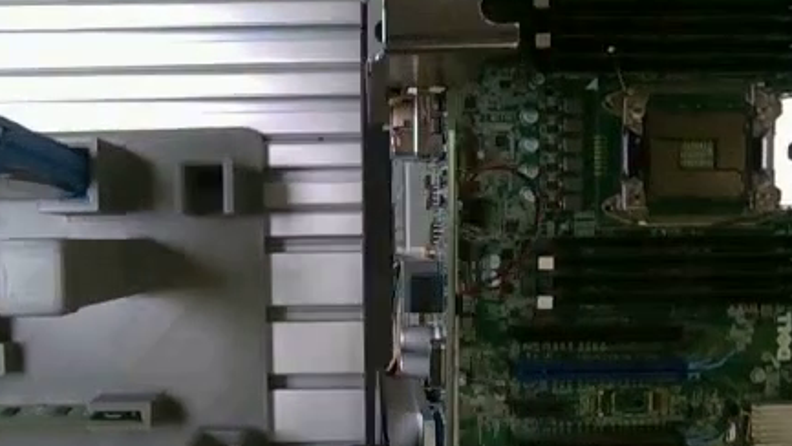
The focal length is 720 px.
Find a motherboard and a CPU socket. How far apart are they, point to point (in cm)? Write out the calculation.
Motherboard: at (695, 242), depth: about 38.8 cm
CPU socket: at (695, 158), depth: about 38.7 cm
Difference across the image: about 4.5 cm
Depth difference = 38.8 - 38.7 = 0.1 cm
Distance = sqrt(difference across the image^2 + depth difference^2) = sqrt(4.5^2 + 0.1^2) = 4.5 cm
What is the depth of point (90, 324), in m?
0.413
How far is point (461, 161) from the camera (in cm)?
39.1
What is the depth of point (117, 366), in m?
0.414
